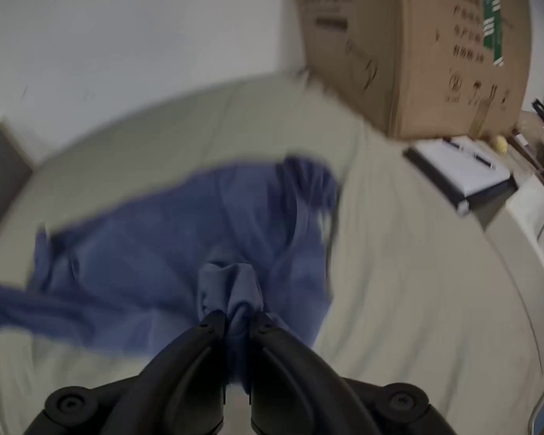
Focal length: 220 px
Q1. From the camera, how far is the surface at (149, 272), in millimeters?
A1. 223 millimeters.

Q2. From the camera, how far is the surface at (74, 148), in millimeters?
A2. 581 millimeters.

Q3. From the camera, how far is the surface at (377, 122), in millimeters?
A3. 410 millimeters.

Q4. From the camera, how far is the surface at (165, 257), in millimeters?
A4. 232 millimeters.

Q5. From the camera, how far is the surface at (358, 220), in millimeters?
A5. 264 millimeters.

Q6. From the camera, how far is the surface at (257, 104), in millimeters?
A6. 496 millimeters.

